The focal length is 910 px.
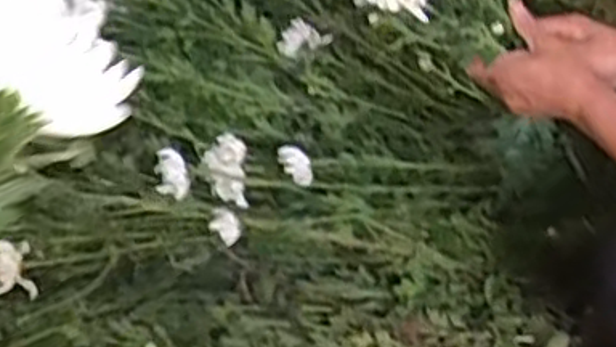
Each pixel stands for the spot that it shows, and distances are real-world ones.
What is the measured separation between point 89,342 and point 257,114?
36.7cm

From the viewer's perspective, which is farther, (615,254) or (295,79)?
(295,79)

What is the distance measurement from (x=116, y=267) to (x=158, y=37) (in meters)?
0.384

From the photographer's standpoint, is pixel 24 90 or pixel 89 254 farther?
pixel 89 254

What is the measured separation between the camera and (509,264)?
1.008 metres

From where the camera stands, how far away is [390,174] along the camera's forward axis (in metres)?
1.090

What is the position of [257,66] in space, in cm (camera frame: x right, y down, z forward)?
(-6.5, -14.0, 119.3)

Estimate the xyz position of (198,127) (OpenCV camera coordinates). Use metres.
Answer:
(-0.128, -0.054, 1.085)

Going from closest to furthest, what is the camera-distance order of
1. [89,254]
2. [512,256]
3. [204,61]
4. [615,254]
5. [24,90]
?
1. [24,90]
2. [615,254]
3. [89,254]
4. [512,256]
5. [204,61]

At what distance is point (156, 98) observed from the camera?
1.120 meters

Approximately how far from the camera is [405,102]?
3.939 feet

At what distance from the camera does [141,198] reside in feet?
3.234

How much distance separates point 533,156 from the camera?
34.23 inches

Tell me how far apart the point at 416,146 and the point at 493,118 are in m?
0.360

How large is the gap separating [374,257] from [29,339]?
14.07 inches

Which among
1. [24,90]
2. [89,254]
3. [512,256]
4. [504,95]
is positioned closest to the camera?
[24,90]

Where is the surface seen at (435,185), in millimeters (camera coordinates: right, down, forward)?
(155, 15, 1101)

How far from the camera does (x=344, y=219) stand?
1.023m

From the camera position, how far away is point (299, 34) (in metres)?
1.191

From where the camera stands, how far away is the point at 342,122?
1159 mm

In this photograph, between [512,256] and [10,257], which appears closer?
[10,257]

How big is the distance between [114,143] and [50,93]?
816 millimetres

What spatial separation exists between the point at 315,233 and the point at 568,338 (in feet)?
0.952
